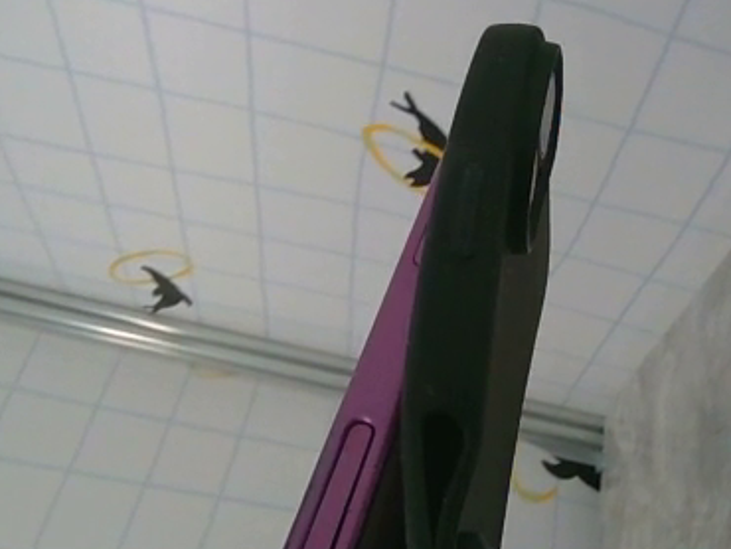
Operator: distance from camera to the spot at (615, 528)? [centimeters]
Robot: Roughly 66.6 cm
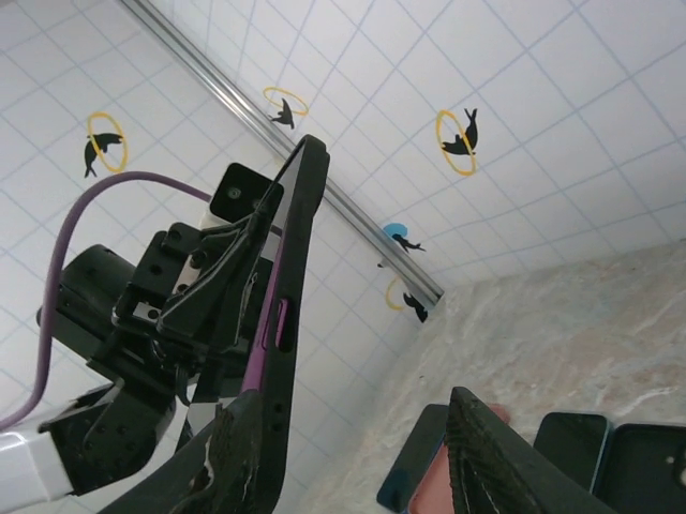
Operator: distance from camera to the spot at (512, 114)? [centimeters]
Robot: Roughly 50.5 cm
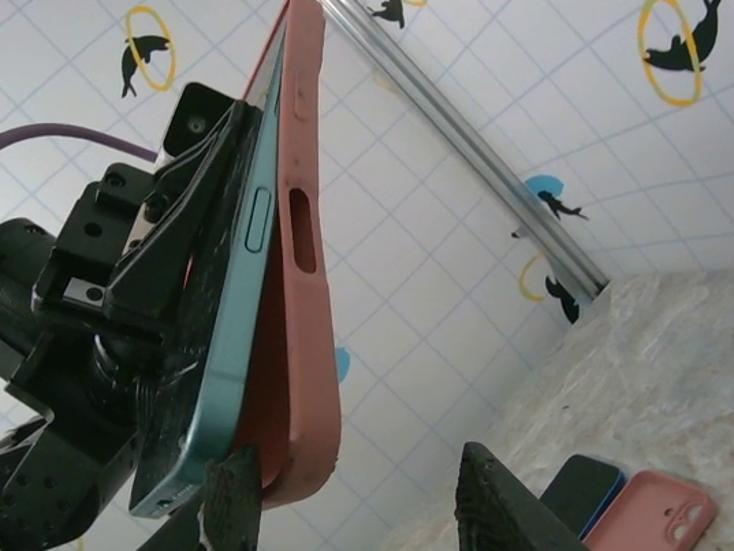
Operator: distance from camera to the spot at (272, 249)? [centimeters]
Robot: Roughly 11.8 cm
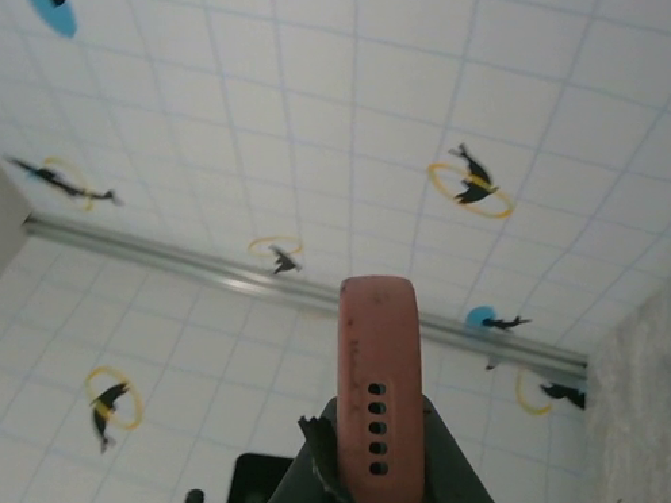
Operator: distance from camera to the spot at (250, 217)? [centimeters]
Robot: Roughly 75.2 cm
